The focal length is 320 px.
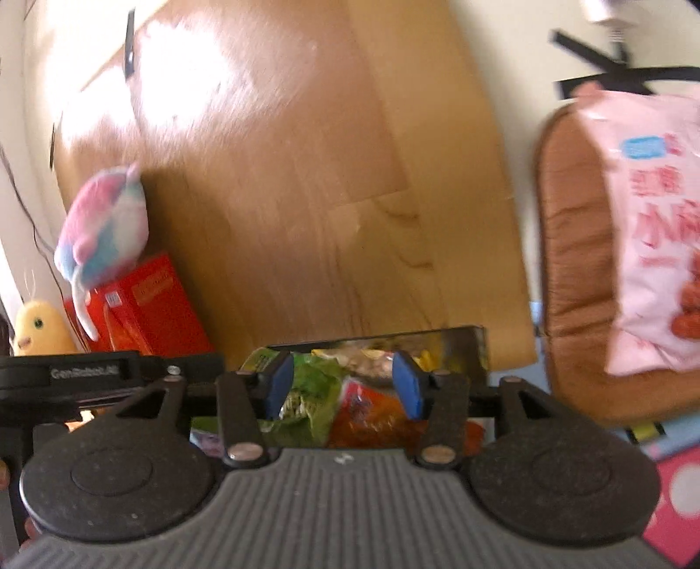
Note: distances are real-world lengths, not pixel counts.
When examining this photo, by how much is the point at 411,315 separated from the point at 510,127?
217 mm

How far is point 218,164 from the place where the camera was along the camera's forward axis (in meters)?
0.33

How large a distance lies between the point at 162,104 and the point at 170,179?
3.97 inches

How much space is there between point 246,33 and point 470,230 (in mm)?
299

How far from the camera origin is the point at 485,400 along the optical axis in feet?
0.27

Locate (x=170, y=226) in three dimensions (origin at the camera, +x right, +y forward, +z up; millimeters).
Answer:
(-231, 396, 74)

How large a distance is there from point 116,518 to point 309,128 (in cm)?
30.5

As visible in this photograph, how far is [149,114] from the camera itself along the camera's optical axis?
33.3 cm

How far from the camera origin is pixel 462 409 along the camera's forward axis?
0.07 m

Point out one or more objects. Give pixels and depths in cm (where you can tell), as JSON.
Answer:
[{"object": "orange-red packet", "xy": [376, 416], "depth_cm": 16.9}, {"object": "green packet", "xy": [315, 390]}, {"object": "large pink snack bag", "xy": [652, 245]}, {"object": "yellow plush", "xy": [40, 328]}, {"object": "brown cushion", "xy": [569, 263], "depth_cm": 24.9}]

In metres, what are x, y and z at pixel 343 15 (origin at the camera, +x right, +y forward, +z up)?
(0.002, 0.220, 0.236)

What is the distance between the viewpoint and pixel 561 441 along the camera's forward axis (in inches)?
2.00

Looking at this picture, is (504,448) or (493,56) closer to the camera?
(504,448)

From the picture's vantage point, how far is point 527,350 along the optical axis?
0.954 ft

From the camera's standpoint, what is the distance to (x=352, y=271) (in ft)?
1.11

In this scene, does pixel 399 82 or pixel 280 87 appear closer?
pixel 399 82

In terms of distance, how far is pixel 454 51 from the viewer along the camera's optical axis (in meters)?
0.21

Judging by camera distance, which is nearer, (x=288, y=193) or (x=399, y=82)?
(x=399, y=82)
